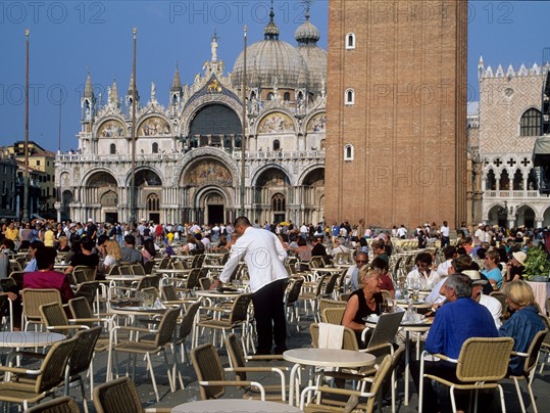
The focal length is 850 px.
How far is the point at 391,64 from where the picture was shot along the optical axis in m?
38.2

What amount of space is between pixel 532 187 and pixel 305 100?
17.5 meters

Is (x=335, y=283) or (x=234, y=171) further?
(x=234, y=171)

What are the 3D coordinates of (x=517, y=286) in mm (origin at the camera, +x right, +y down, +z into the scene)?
(2098, 692, 7330)

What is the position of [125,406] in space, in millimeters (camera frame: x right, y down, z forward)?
(-762, 1014, 4300)

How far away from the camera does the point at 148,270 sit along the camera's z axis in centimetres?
1571

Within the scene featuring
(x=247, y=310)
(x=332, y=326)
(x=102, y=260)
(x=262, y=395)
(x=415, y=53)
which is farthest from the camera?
(x=415, y=53)

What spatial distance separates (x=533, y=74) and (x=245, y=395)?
5626 centimetres

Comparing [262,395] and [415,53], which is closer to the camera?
[262,395]

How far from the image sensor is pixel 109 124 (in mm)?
64231

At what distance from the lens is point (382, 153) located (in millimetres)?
38783

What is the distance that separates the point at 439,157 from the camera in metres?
38.3

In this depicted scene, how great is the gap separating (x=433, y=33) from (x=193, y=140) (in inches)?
1070

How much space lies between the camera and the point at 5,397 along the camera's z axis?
5629 millimetres

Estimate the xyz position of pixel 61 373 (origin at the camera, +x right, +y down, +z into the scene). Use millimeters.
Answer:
(-1495, 1169, 5928)

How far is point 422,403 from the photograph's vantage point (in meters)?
6.83

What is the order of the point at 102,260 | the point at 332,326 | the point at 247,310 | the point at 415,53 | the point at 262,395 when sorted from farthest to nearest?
the point at 415,53 → the point at 102,260 → the point at 247,310 → the point at 332,326 → the point at 262,395

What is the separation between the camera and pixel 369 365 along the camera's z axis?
247 inches

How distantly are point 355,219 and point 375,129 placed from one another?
4.29 m

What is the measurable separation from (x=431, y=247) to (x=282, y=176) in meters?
28.4

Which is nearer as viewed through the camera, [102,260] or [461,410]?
[461,410]

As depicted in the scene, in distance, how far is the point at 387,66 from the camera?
1508 inches

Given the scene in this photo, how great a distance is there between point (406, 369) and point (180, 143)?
54.7 m
